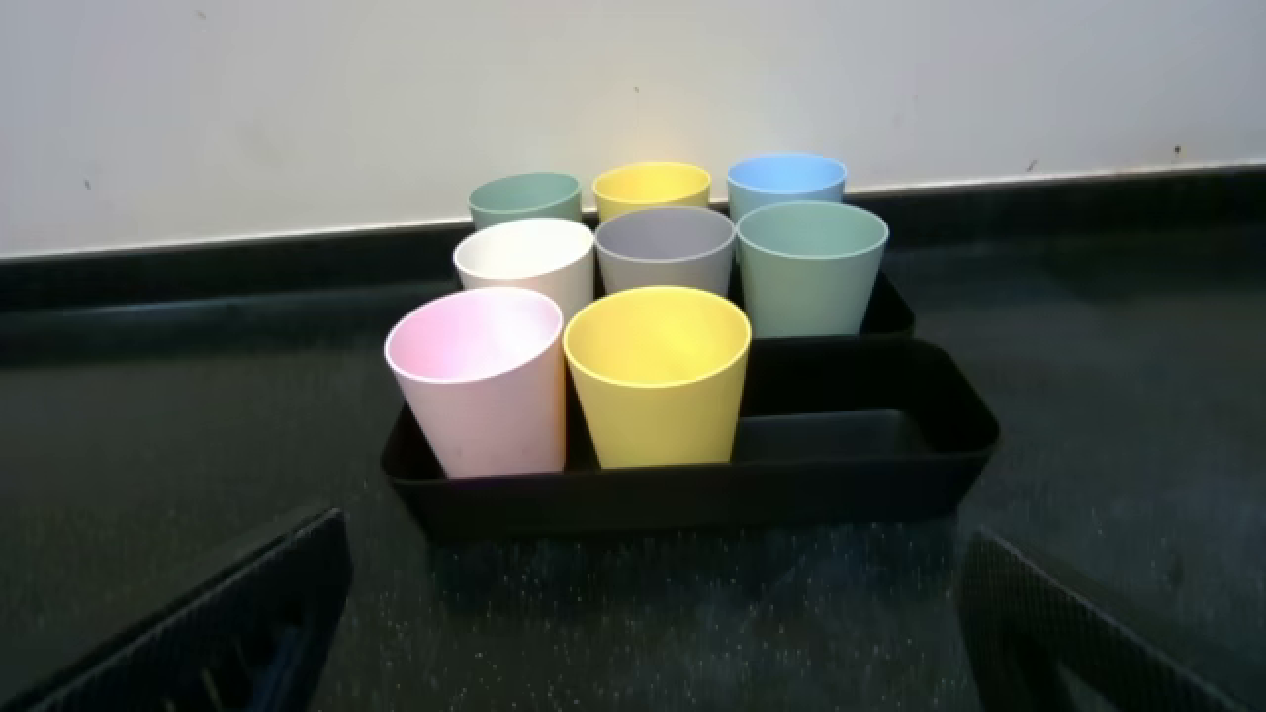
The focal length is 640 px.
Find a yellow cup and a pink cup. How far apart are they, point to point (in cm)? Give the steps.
Yellow cup: pixel (657, 343), depth ≈ 34.8 cm
Pink cup: pixel (471, 349), depth ≈ 34.2 cm
Difference in the image plane ≈ 9.9 cm
Depth difference = 34.8 - 34.2 = 0.6 cm
Straight-line distance = sqrt(difference in the image plane^2 + depth difference^2) = sqrt(9.9^2 + 0.6^2) = 9.9 cm
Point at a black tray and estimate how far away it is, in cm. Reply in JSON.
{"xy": [867, 426], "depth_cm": 36.9}
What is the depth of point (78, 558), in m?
0.332
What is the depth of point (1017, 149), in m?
0.545
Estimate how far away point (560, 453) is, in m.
0.331
